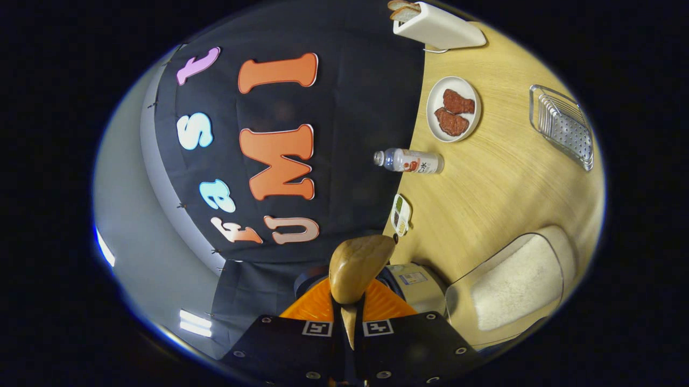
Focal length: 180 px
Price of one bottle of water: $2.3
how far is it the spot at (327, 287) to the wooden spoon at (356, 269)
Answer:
4.1 cm
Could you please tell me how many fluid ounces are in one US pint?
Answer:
16 US fluid ounces
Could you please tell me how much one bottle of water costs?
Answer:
One bottle of water costs $2.3.
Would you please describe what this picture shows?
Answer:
A fisheye view shows a robot gripper with a wooden object at its tip, beside a pale wooden table with a plate of brown food, a bottle and other kitchen items, and colourful letters on a dark cloth backdrop.
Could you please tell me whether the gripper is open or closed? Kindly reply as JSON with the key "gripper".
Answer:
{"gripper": "closed"}
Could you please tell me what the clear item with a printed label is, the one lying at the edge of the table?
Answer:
It is a plastic bottle.
